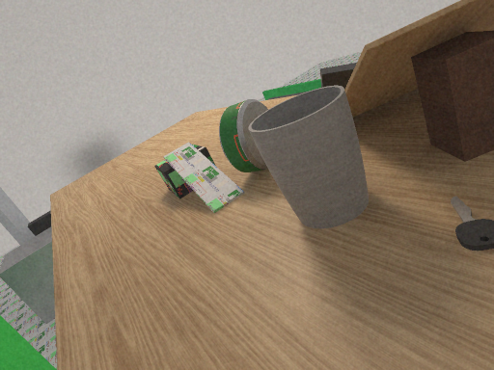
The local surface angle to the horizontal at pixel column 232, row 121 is 42 degrees.
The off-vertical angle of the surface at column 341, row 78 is 0 degrees.
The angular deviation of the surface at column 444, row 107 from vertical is 0 degrees.
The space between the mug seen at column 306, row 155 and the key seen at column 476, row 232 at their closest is 2.1 inches.
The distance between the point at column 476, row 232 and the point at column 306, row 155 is 4.1 inches.
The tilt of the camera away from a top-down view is 68 degrees.
